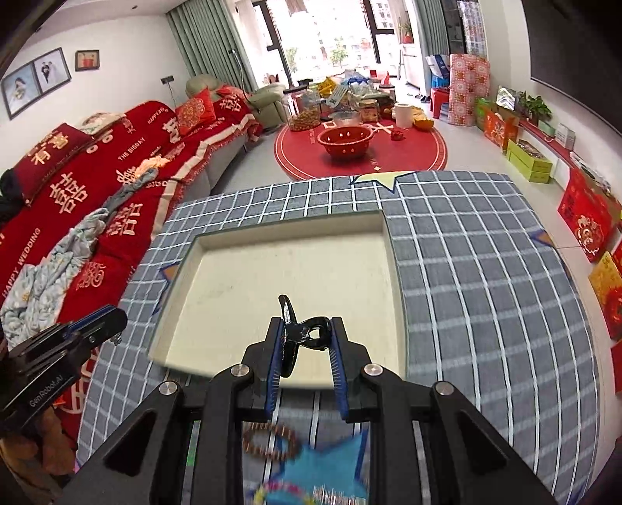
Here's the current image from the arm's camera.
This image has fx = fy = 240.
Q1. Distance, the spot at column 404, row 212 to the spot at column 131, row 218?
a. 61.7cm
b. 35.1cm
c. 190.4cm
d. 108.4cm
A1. d.

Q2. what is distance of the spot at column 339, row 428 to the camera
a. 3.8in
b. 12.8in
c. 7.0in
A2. c.

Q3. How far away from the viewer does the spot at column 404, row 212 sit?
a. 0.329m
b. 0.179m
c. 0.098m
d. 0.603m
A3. a.

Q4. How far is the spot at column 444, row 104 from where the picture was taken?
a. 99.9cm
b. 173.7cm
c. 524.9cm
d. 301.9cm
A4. b.

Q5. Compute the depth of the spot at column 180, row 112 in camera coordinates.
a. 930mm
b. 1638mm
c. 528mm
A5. b.

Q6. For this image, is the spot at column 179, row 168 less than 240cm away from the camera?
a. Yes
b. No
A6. a.

